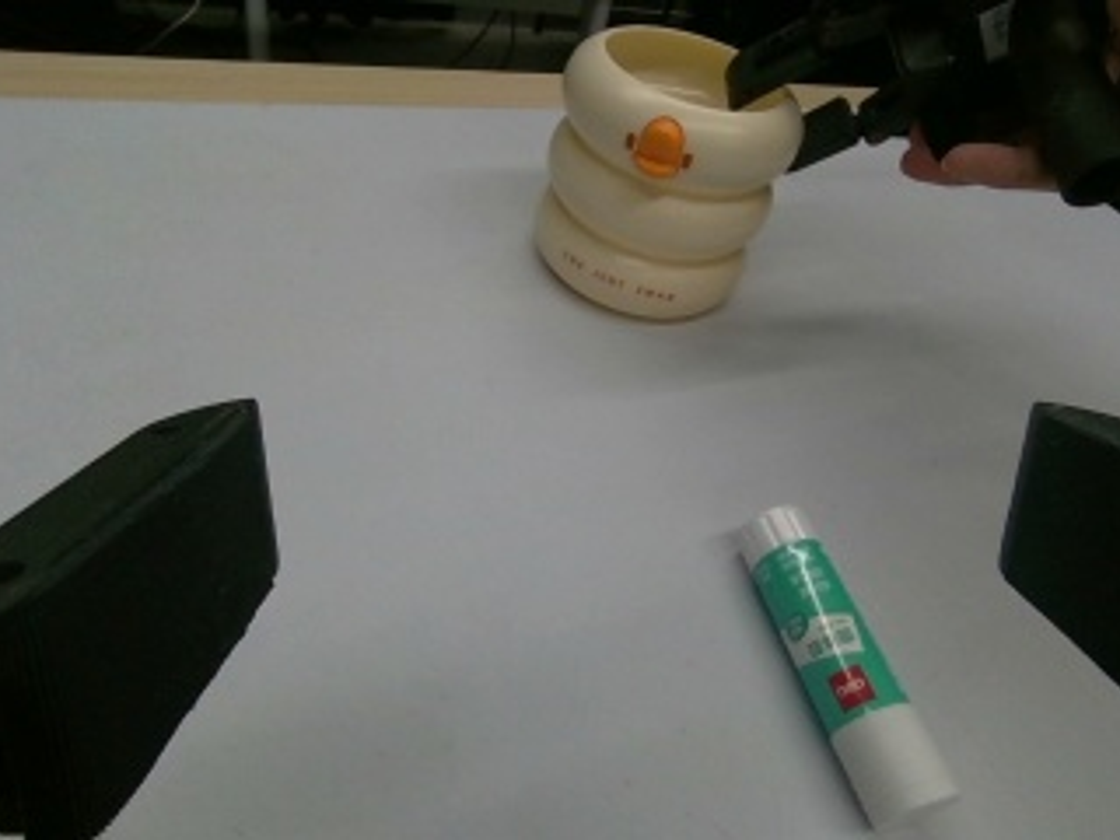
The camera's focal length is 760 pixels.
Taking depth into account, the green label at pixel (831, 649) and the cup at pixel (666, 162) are 18.1 cm apart.
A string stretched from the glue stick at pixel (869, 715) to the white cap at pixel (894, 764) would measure 1.3 cm.
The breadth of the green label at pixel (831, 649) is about 2.4 cm.
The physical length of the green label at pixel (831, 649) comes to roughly 5.5 cm.
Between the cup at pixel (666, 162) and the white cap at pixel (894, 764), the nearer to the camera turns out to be the white cap.
